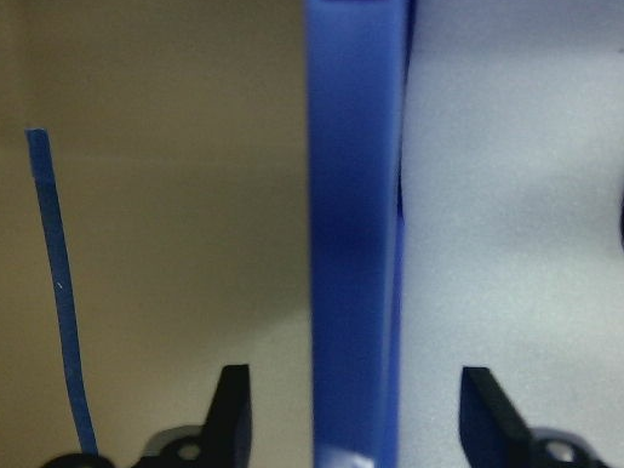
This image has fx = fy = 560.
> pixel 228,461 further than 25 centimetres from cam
no
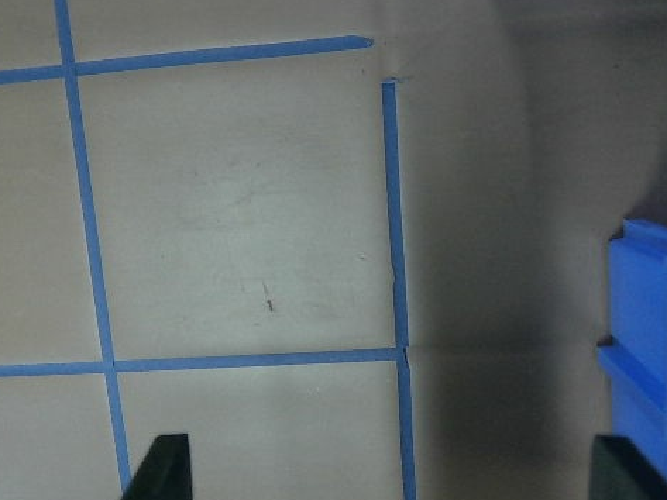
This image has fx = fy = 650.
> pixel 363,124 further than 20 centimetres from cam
yes
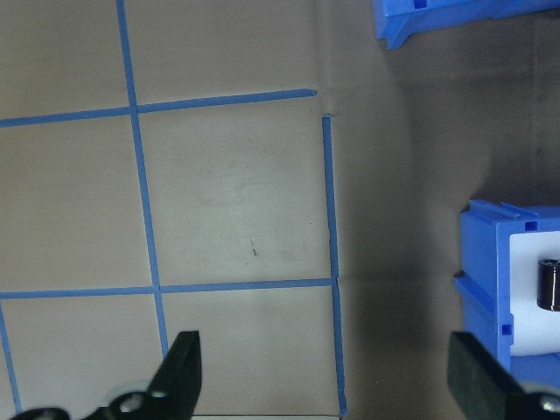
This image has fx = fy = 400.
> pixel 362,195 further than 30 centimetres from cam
yes
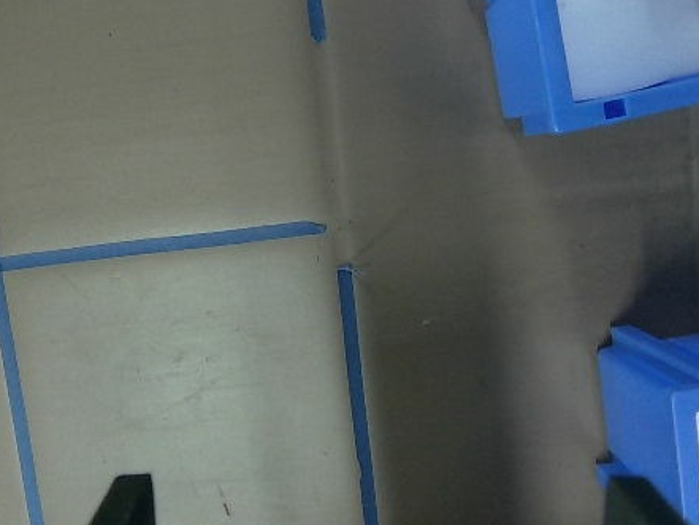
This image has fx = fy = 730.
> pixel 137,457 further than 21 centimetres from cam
yes
